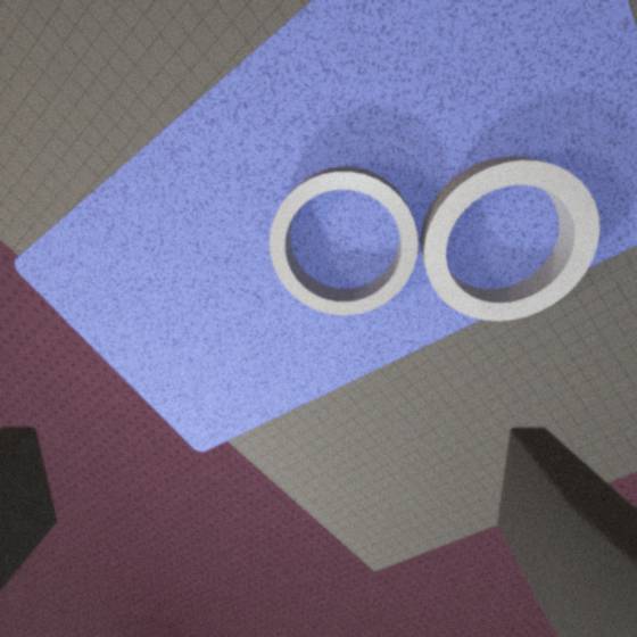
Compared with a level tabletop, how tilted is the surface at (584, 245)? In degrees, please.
0°
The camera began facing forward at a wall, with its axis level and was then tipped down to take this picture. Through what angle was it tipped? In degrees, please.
62°
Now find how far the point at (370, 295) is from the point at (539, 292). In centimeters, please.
10.9 cm
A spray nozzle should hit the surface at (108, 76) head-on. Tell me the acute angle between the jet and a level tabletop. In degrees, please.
90°
